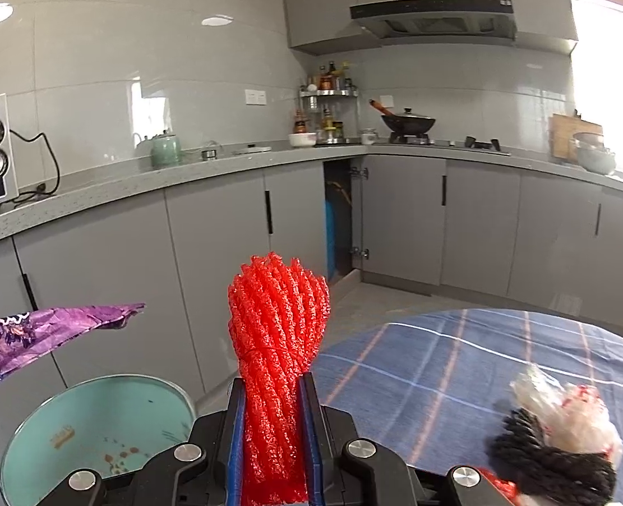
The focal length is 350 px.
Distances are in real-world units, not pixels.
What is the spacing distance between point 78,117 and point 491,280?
1.987 metres

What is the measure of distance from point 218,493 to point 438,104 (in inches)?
91.75

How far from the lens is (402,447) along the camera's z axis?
0.234 metres

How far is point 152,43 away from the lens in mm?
1224

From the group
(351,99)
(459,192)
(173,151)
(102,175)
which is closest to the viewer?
(102,175)

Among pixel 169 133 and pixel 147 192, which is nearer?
pixel 147 192

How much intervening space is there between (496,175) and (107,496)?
5.709ft

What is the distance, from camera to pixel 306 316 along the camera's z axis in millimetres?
139

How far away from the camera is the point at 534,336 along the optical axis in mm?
360

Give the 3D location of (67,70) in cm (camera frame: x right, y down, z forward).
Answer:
(-87.3, -73.7, 93.5)

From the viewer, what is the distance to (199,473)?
0.208 feet

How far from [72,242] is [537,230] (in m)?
1.784

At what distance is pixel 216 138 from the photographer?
5.394 feet

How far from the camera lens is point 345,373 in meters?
0.319

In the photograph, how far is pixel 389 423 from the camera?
0.259 m

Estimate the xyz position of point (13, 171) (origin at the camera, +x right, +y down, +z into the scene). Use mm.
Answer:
(-641, -212, 541)

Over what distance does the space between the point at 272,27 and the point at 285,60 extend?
0.805 feet

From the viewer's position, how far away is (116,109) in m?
1.163

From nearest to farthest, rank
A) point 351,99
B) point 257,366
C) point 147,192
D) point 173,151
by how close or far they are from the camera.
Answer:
point 257,366 → point 147,192 → point 173,151 → point 351,99

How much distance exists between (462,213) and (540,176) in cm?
45.4

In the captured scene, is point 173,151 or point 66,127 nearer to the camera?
point 66,127

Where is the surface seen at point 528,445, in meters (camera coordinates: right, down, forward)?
(0.165, 0.130, 0.187)

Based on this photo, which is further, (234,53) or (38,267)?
(234,53)
